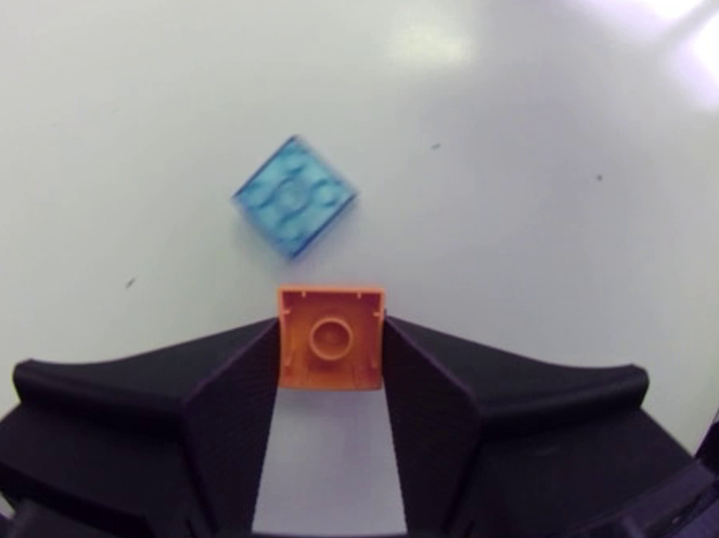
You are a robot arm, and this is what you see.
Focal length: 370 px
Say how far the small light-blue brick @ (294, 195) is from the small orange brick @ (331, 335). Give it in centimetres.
4.7
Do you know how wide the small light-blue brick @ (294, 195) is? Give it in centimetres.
3.3
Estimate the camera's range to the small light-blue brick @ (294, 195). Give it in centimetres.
12.2
